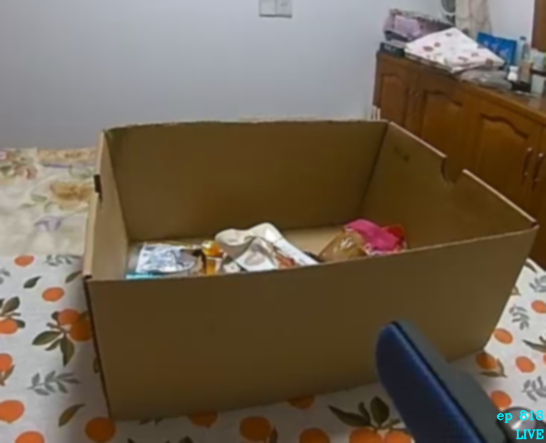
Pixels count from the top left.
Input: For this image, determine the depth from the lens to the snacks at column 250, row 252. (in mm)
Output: 405 mm
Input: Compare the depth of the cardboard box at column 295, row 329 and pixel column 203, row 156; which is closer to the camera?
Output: The cardboard box at column 295, row 329
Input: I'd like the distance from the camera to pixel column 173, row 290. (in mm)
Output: 218 mm
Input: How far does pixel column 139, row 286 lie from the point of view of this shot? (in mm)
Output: 212 mm
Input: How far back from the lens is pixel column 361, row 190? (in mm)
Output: 510 mm
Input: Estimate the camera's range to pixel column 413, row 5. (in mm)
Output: 2223 mm
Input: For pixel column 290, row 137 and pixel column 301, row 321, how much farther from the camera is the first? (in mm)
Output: 200 mm
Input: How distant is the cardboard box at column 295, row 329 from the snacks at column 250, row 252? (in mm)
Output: 155 mm
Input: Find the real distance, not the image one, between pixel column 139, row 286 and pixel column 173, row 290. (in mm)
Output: 16 mm
